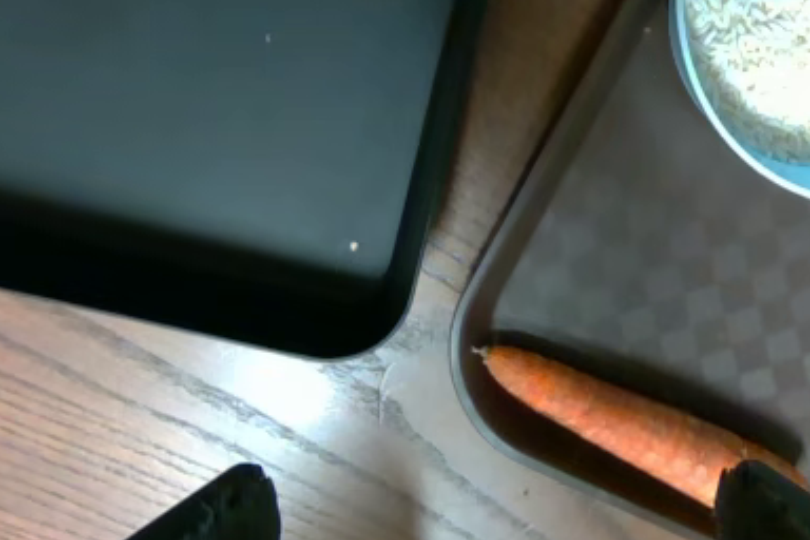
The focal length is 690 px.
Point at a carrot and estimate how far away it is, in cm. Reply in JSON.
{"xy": [682, 448], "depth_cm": 23.4}
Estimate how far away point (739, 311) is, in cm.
24.8
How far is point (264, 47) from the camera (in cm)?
21.9
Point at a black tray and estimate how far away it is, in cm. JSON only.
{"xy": [142, 64], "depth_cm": 21.9}
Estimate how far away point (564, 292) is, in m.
0.24
